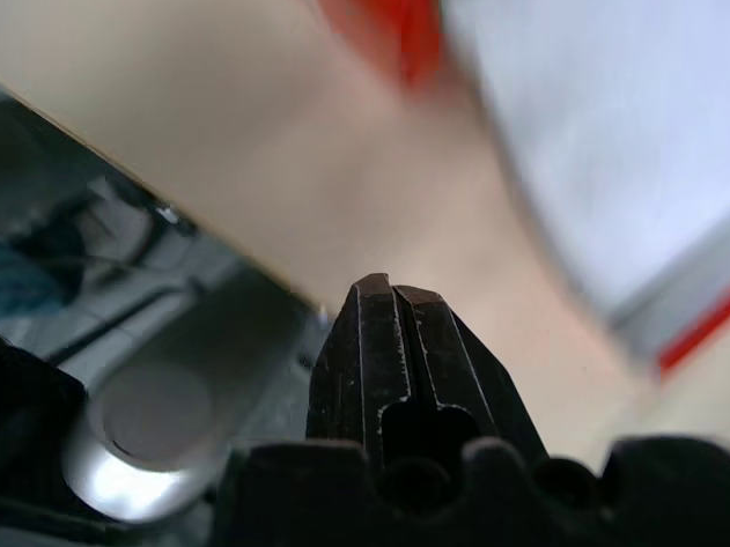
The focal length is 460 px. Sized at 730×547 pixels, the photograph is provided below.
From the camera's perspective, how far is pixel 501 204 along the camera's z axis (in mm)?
168

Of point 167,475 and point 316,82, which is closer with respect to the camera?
point 316,82

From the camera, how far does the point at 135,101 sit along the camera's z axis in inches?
6.52

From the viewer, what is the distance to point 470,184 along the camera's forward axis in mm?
168

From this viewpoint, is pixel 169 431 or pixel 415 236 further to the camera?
pixel 169 431

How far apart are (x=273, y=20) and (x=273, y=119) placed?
0.035 m

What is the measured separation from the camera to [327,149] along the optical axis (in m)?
0.168

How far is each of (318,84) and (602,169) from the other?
0.107 m

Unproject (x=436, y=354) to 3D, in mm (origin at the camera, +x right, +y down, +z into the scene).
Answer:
(11, 12, 70)

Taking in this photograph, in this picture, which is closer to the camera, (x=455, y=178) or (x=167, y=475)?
(x=455, y=178)

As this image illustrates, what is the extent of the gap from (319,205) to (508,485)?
131mm

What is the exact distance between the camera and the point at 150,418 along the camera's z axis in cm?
26.3

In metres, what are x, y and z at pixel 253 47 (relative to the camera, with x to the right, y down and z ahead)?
(-0.040, -0.082, 0.164)

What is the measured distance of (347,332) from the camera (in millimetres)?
74

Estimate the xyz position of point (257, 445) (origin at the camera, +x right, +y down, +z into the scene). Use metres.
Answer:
(-0.014, 0.022, 0.058)

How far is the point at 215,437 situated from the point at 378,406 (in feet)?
0.782

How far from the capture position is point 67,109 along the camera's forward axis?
0.540ft

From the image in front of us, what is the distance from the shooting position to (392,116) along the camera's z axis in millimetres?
166

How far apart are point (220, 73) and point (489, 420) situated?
155 mm

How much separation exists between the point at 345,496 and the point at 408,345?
27mm

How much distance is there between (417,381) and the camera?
67 mm
